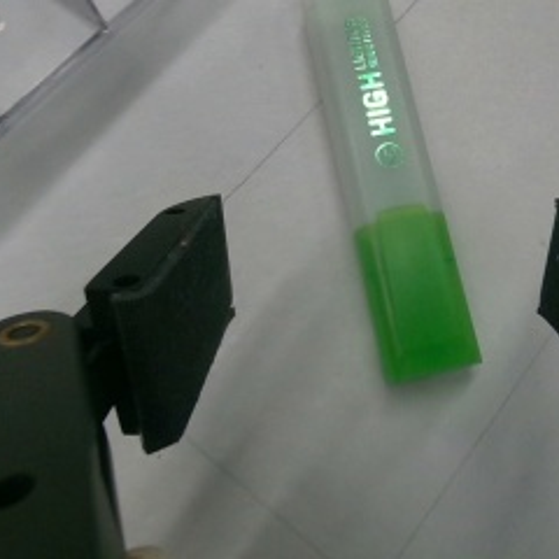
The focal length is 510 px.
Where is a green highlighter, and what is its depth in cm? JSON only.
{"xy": [418, 299], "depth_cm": 12.2}
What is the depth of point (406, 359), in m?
0.120
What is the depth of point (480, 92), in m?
0.152
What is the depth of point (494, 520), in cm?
12.2
